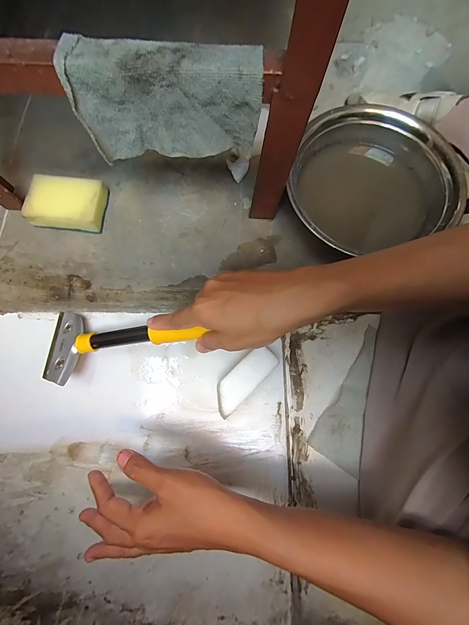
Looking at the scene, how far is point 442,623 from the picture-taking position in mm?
203

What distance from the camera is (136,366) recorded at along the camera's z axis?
387 mm

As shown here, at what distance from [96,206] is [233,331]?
1.008 feet

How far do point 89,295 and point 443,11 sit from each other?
0.83 metres

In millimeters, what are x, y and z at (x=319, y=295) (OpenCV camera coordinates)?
(65, -13, 223)

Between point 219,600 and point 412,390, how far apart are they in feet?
1.08

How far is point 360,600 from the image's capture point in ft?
0.72

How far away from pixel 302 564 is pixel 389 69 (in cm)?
73.7

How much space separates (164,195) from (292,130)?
228mm

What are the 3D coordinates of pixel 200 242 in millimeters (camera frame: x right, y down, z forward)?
(-51, -104, 436)

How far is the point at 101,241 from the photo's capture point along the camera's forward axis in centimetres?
43.3

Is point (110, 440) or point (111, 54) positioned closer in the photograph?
point (111, 54)

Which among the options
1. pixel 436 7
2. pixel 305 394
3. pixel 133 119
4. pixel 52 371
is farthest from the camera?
pixel 436 7

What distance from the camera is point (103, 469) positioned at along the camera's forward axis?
35.5 cm

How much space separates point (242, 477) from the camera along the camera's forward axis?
1.179 ft

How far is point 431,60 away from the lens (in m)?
0.53

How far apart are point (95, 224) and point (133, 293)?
112 millimetres

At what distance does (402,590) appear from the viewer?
21.6 cm

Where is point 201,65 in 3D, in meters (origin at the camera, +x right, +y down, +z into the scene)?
(-0.027, -0.202, 0.239)

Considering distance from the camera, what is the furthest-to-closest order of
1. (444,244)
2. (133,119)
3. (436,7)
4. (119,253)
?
(436,7)
(119,253)
(133,119)
(444,244)

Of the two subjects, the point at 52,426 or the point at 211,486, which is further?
the point at 52,426

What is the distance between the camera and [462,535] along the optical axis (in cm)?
24.5

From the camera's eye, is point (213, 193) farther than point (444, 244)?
Yes
